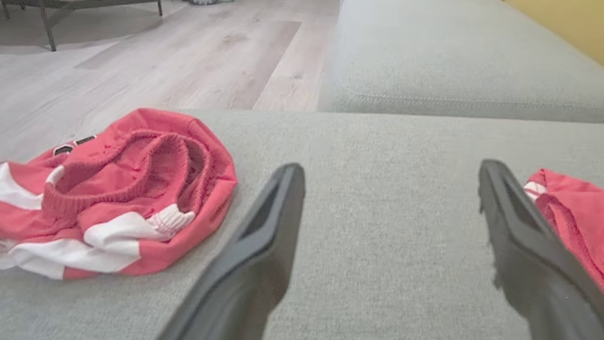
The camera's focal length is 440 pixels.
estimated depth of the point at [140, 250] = 305 mm
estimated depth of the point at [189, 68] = 1779 mm
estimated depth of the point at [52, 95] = 1561 mm
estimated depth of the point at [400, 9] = 1079 mm
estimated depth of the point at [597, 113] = 642 mm
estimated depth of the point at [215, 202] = 342 mm
